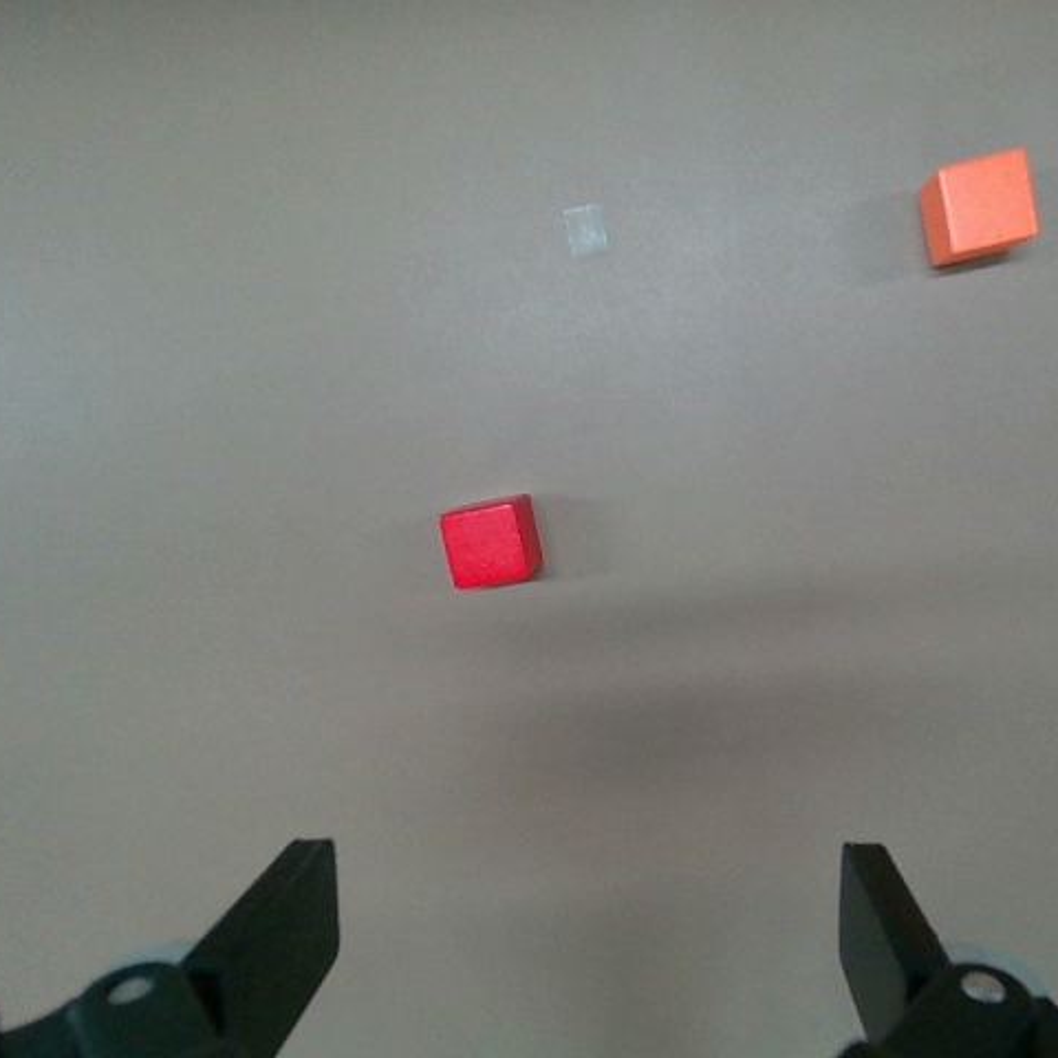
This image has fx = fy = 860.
In this gripper camera view, is the red block at [490, 538] too wide to fit between fingers that open to 4 inches?
no
In the photo, does the red block at [490, 538] lie right or left of the orange-red cube at [979, 199]?
left
On the screen, to get to the orange-red cube at [979, 199], which vertical direction does the red block at [490, 538] need to take?
up
